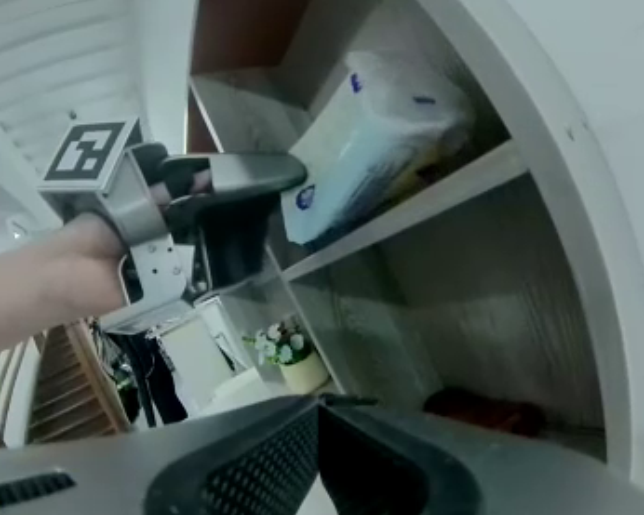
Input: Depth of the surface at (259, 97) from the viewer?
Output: approximately 13.0 inches
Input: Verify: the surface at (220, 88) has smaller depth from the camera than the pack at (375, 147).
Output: nope
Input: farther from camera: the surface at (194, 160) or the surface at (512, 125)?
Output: the surface at (194, 160)
